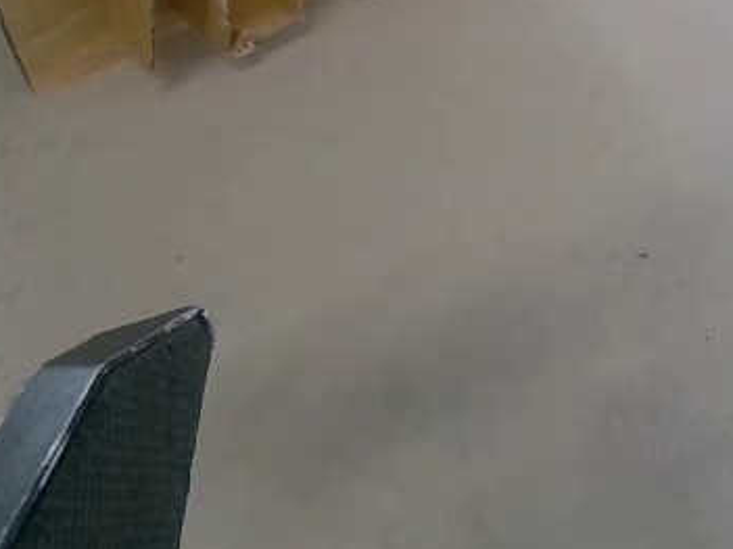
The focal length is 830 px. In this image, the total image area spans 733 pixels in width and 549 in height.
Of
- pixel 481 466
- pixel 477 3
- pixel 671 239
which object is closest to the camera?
pixel 481 466

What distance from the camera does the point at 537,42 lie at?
0.799 ft

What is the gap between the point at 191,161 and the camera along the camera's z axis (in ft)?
0.681

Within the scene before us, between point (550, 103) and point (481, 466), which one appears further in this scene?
point (550, 103)

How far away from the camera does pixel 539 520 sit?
0.164m

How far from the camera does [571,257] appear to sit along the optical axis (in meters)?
0.201

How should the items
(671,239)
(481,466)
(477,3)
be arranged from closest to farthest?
1. (481,466)
2. (671,239)
3. (477,3)

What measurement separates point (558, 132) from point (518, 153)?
0.049ft

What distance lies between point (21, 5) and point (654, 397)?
17.3 centimetres

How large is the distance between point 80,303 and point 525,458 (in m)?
0.101

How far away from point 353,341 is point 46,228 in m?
0.075

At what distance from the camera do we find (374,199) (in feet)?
0.676

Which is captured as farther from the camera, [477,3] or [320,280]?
[477,3]

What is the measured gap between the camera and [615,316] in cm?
19.2

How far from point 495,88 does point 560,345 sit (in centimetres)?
8.2

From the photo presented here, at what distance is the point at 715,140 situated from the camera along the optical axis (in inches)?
8.93

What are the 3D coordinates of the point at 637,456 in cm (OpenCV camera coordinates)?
(5.8, 3.9, 17.1)

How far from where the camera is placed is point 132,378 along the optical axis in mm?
80

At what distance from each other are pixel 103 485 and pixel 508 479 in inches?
4.42

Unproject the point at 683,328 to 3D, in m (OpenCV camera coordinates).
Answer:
(0.076, 0.013, 0.191)

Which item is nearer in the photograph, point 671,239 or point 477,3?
point 671,239

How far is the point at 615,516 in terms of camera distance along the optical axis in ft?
0.536

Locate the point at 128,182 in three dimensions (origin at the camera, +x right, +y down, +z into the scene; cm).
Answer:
(-5.7, -2.2, 20.3)
